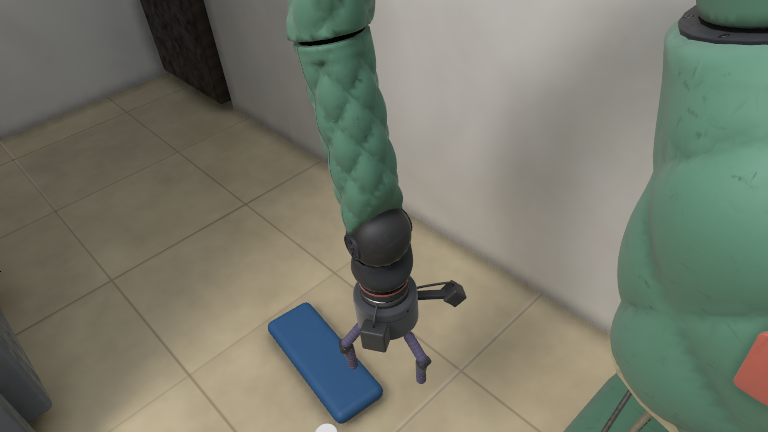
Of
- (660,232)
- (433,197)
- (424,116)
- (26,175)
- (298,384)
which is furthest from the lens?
(26,175)

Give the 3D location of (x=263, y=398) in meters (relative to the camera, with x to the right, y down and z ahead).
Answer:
(-0.217, 0.328, 1.017)

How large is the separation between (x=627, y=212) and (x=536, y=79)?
25.5 cm

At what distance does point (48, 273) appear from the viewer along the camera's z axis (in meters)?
1.306

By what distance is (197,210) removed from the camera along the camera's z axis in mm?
1444

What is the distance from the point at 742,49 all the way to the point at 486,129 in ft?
2.500

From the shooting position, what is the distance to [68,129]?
5.934 feet

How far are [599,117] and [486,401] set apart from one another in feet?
1.670

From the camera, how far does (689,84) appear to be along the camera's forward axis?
0.973 feet

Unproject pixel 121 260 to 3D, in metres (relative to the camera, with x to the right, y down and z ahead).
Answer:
(-0.613, 0.104, 1.322)

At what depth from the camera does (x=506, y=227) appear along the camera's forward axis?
1131 mm

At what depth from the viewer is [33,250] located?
1.372 metres

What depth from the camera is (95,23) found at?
183.3cm

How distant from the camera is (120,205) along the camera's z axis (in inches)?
58.41

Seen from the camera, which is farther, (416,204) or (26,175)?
(26,175)

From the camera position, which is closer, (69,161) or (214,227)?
(214,227)

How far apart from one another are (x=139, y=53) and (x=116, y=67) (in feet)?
0.304

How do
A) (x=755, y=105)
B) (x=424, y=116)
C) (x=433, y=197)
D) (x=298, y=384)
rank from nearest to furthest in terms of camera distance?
(x=755, y=105), (x=298, y=384), (x=424, y=116), (x=433, y=197)

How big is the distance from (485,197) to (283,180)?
0.611m

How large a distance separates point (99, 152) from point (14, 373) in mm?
960

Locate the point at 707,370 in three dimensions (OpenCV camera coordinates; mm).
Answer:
(184, 88, 322)

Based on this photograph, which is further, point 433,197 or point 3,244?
point 3,244

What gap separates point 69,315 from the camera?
1.203 meters
